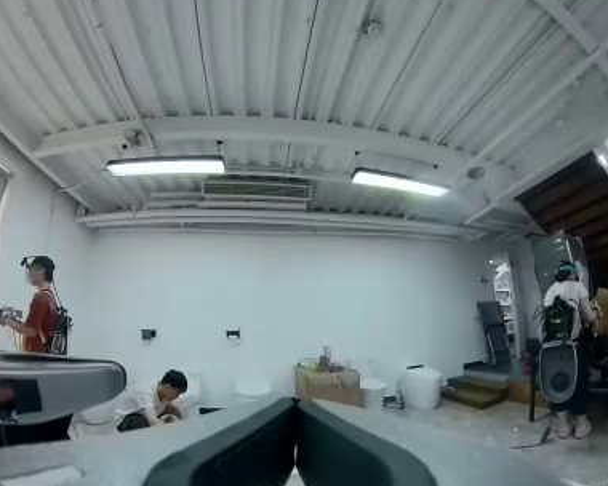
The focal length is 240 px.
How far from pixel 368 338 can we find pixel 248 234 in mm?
2225

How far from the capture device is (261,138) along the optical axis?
6.683 ft

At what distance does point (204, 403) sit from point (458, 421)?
304.4 centimetres

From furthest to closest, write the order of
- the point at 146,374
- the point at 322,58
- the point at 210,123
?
the point at 146,374
the point at 210,123
the point at 322,58

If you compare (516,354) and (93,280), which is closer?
(93,280)

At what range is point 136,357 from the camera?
254.0cm

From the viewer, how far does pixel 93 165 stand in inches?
88.68

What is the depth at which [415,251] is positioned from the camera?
12.312ft

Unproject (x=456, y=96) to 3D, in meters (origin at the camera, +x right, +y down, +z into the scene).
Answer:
(1.305, -1.303, 1.796)

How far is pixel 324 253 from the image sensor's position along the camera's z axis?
136.04 inches

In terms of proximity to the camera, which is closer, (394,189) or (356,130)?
(356,130)

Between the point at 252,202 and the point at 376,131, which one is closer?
the point at 376,131

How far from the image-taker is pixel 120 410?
55.33 inches

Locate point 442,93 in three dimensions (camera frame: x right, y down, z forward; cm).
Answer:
(115.8, -129.9, 178.9)

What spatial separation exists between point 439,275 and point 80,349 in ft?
17.968

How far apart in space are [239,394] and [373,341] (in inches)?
76.58

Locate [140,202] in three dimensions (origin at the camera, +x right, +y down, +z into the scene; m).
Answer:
(-2.286, -0.634, 3.037)

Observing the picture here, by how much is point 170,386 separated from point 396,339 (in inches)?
114.50

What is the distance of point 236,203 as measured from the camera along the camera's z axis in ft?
9.420

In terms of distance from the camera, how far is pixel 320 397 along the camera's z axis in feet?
6.754

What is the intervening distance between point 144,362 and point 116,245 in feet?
5.643

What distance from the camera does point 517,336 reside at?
132.93 inches

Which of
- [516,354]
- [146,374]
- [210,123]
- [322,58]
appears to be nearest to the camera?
[322,58]
